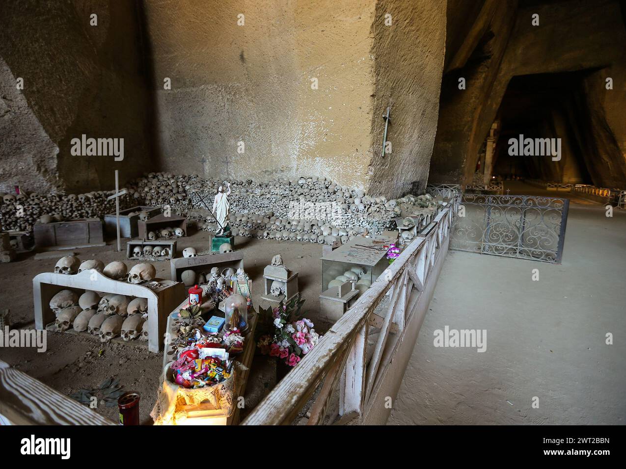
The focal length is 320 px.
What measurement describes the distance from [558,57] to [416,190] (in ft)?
38.5

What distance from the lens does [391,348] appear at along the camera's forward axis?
2893 mm

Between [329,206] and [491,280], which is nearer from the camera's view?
[491,280]

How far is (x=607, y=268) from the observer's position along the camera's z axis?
21.4ft

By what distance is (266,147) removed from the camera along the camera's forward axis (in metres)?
10.4

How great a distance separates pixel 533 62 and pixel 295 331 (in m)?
19.8

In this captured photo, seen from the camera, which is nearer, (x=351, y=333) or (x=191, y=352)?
(x=351, y=333)

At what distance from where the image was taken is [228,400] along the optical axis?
2.14m

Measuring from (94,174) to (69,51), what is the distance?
3.40 meters

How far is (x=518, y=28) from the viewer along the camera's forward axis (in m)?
16.4

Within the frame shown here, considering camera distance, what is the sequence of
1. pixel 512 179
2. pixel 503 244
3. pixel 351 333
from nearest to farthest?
1. pixel 351 333
2. pixel 503 244
3. pixel 512 179

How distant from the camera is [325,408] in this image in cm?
154

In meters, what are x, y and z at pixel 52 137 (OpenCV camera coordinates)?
(-7.00, -2.62, 8.58)

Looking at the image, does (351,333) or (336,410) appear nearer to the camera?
(351,333)

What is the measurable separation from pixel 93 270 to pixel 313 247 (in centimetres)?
533

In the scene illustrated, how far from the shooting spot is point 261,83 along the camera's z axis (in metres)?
10.0

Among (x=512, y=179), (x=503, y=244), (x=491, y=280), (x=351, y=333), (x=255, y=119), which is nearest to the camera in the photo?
(x=351, y=333)

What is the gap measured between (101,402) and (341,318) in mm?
2691

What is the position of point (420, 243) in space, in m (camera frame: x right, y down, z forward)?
(1.34, 0.11, 3.96)

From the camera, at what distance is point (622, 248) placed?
302 inches

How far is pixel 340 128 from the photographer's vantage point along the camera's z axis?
868cm

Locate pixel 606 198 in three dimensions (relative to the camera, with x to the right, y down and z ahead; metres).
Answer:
(14.53, -1.79, 15.64)

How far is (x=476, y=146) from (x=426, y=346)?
16.5 meters
